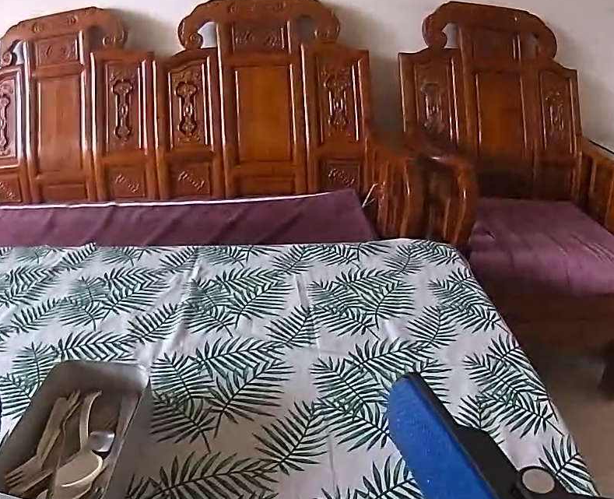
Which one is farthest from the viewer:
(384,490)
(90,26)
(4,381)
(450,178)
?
(90,26)

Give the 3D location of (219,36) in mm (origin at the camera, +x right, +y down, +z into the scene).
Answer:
(-258, -686, 1424)

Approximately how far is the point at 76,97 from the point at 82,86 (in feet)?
0.153

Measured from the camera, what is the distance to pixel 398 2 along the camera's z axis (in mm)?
1437

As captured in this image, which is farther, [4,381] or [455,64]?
[455,64]

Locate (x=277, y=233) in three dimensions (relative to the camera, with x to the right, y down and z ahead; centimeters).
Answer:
(-7.7, -4.1, 126.0)

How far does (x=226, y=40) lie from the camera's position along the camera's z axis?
142.8 cm

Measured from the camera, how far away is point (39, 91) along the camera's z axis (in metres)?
1.425

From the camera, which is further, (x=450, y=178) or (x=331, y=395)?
(x=450, y=178)

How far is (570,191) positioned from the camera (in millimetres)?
1543

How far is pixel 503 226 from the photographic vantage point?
126.6cm

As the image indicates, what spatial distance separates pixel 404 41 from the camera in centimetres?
148.6

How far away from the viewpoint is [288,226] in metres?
1.292

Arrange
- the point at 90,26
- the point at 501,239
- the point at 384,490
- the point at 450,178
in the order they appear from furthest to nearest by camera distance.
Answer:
the point at 90,26 > the point at 501,239 > the point at 450,178 > the point at 384,490

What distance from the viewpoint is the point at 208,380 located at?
0.570 m

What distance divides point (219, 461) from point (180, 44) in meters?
1.386

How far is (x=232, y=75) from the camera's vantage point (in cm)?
145.4

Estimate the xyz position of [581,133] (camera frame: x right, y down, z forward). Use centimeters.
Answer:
(106.5, -41.7, 156.6)

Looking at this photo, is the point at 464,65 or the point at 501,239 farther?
the point at 464,65

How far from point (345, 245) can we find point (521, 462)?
54.6 centimetres

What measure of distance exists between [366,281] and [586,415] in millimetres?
823

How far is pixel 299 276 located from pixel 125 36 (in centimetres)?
112.4

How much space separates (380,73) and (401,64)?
3.23 inches
